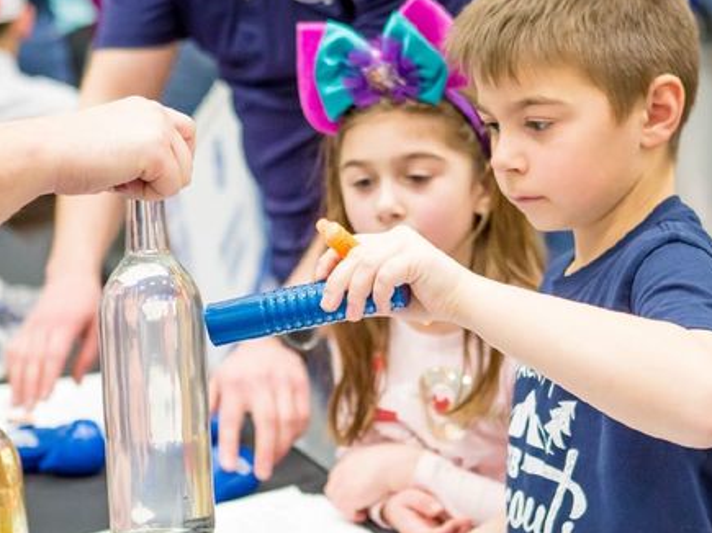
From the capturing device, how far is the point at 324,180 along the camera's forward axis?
2.09 m

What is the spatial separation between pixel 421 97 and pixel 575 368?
2.28 feet

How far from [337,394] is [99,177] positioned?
73cm

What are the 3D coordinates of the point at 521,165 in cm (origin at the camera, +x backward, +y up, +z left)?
(-136, 9, -15)

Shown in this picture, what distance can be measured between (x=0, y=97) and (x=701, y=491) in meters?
2.68

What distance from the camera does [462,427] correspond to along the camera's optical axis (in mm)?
1761

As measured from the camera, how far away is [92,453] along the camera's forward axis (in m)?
1.78

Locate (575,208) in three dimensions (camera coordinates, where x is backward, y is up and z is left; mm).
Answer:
(-1376, 55, -206)

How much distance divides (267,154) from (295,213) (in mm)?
102

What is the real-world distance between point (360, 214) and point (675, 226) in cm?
57

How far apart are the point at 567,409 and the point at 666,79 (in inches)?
12.6

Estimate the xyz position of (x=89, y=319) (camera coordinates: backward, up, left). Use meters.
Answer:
(-1.97, -0.07, 0.35)

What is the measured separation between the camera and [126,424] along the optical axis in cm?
140

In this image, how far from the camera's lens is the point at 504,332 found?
45.1 inches

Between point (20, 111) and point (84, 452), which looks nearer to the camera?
point (84, 452)

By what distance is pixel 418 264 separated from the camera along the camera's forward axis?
1.14 meters

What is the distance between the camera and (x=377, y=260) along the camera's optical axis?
1.13m

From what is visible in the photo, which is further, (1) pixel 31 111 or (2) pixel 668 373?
(1) pixel 31 111

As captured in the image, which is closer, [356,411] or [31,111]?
[356,411]

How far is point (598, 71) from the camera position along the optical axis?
135cm

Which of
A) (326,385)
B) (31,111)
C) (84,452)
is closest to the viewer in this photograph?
(84,452)

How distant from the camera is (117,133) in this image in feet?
4.03

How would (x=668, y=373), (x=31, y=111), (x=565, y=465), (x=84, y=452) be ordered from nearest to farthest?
1. (x=668, y=373)
2. (x=565, y=465)
3. (x=84, y=452)
4. (x=31, y=111)
